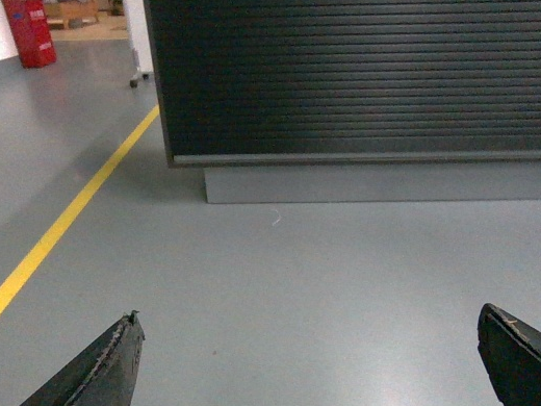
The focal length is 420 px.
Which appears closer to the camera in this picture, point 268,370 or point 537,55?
point 268,370

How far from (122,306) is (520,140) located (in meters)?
1.160

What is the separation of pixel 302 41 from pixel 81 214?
83.3cm

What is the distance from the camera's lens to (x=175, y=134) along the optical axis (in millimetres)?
1214

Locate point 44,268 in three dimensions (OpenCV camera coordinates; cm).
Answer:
(-58.3, 16.8, 106.3)

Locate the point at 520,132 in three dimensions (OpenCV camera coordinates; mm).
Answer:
(708, -199, 1184)

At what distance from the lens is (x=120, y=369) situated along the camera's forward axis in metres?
0.086

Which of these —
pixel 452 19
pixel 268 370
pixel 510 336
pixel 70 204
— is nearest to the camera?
pixel 510 336

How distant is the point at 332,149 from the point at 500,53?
1.617ft

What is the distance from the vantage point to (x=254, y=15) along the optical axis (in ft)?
3.488

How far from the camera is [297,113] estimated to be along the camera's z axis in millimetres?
1173

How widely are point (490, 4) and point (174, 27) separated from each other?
787 millimetres

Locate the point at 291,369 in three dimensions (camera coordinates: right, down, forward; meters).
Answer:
(0.041, 0.320, 0.789)

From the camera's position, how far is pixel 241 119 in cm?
118.4

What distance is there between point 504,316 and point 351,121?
3.714 ft

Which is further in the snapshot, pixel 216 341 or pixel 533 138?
pixel 533 138

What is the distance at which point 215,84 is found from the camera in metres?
1.144

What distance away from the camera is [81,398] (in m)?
0.072

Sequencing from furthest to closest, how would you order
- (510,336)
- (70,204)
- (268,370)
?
(70,204), (268,370), (510,336)

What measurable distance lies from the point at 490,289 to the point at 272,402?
60.1 cm

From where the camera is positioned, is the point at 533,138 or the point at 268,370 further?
the point at 533,138

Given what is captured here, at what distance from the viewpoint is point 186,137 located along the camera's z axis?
121.3 centimetres

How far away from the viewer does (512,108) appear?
115.5 cm
